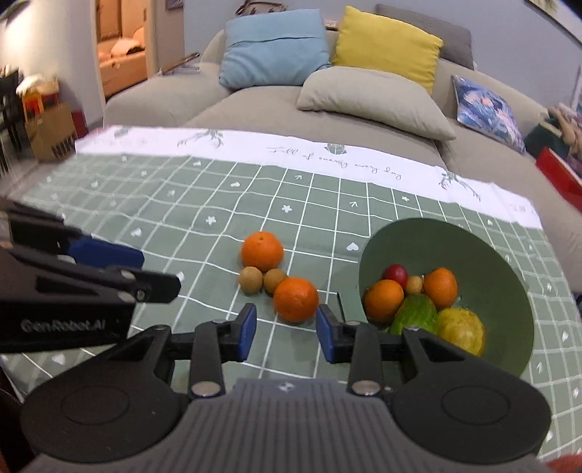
Pixel 250,30 is how far from the camera?
a. 1508 millimeters
b. 292 millimeters
c. 504 millimeters
d. 872 millimeters
=> d. 872 millimeters
Please compute the straight-line distance between the green bowl at 473,255 and pixel 508,269.
a. 91 millimeters
b. 174 millimeters
c. 47 millimeters
=> c. 47 millimeters
Distance of pixel 276,57 relative to pixel 121,355?
a. 1097 millimeters
b. 291 millimeters
c. 150 millimeters
d. 565 millimeters
=> a. 1097 millimeters
In the actual world, pixel 428,214 is how far from pixel 327,13?
a. 598 millimeters
b. 1216 millimeters
=> b. 1216 millimeters
Depth estimate for the green bowl at 473,255, please.
a. 122 millimeters
b. 546 millimeters
c. 57 millimeters
d. 258 millimeters
=> d. 258 millimeters
How far apart, point to point, are pixel 250,30 and pixel 425,292?
a. 726 millimeters
b. 1872 millimeters
c. 1166 millimeters
=> c. 1166 millimeters
